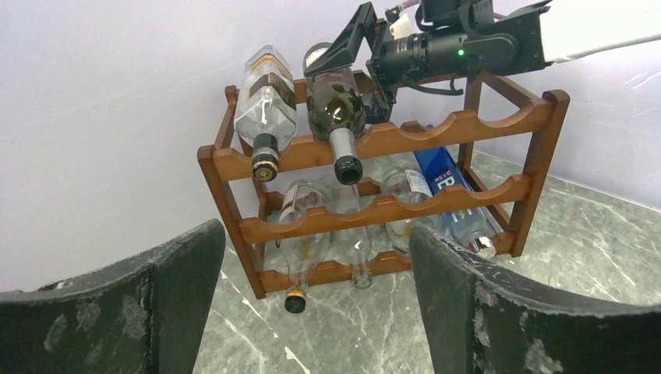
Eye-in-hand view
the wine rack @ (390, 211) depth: 18.1 inches
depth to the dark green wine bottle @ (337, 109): 15.9 inches
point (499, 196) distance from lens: 18.3 inches
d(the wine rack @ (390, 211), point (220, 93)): 13.5 inches
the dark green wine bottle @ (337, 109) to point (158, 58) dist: 11.3 inches
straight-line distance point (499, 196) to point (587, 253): 7.9 inches
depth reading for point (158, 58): 19.1 inches
